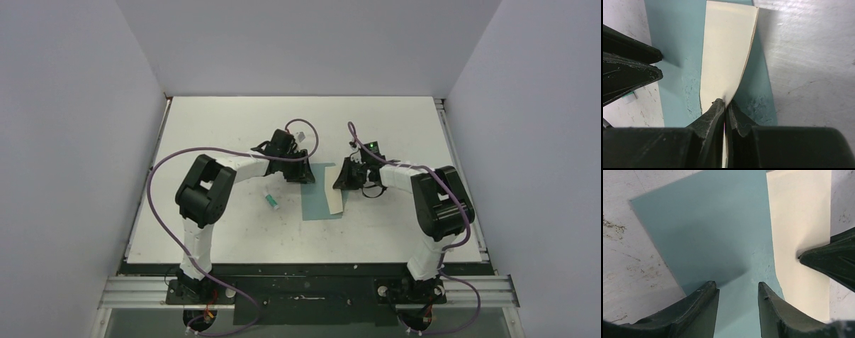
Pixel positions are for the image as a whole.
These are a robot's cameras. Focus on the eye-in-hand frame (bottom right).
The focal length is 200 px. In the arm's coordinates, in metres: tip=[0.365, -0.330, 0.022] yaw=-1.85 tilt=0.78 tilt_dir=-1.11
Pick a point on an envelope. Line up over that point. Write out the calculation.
Envelope: at (706, 229)
Where the gripper would land: (727, 279)
Error right in the picture ≈ -0.016 m
Error up in the picture ≈ 0.042 m
Picture right, in the arm's axes = (cos(yaw), sin(yaw)) = (cos(-1.85), sin(-1.85)) = (-0.276, -0.961)
Picture up, in the arm's axes = (-sin(yaw), cos(yaw)) = (0.961, -0.276)
Move = error right × picture right + error up × picture up = -0.016 × (-0.276, -0.961) + 0.042 × (0.961, -0.276) = (0.045, 0.004) m
Goal = tip + move = (0.365, -0.330) + (0.045, 0.004) = (0.410, -0.326) m
Distance to move = √(0.045² + 0.004²) = 0.045 m
Lined up to begin with (within 0.02 m)? 0.045 ≥ 0.02, so no
